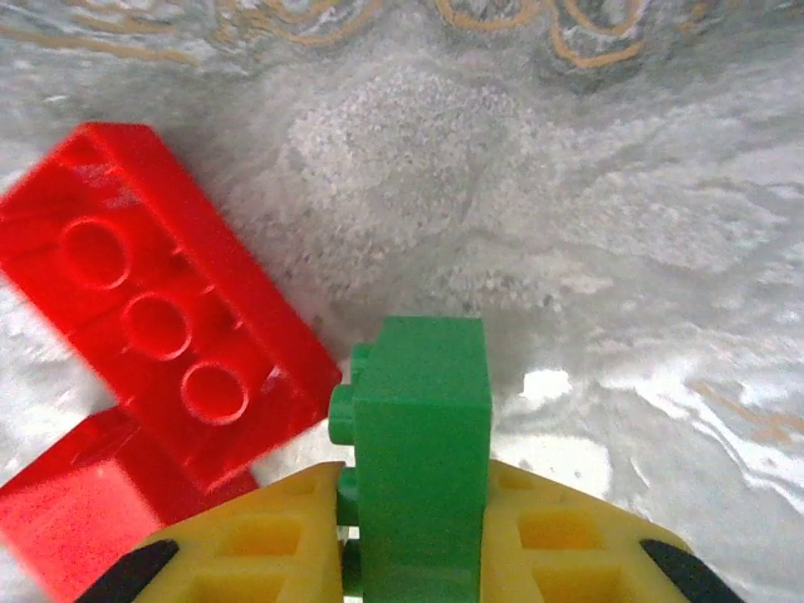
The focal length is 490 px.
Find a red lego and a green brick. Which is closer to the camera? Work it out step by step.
Red lego: at (118, 248), depth ≈ 8.9 cm
Green brick: at (415, 411), depth ≈ 6.8 cm
Compare the depths: 6.8 < 8.9
Closer: green brick
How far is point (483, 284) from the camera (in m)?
0.105
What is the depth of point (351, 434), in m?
0.077
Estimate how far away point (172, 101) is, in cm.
9.6
